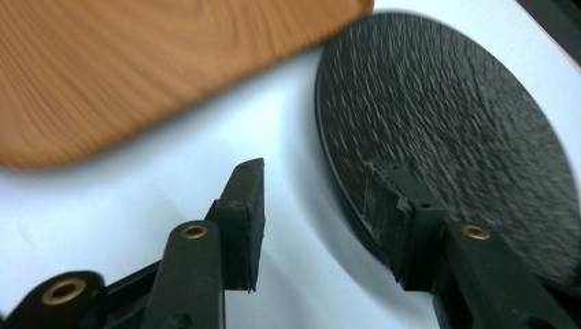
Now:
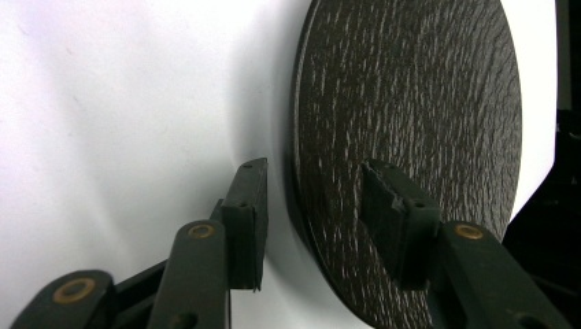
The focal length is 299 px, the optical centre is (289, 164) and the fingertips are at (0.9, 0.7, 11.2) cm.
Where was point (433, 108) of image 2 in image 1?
[441, 122]
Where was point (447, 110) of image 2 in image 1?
[455, 118]
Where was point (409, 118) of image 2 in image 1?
[424, 138]
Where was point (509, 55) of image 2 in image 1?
[484, 56]
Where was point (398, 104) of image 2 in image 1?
[409, 133]
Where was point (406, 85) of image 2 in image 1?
[409, 117]
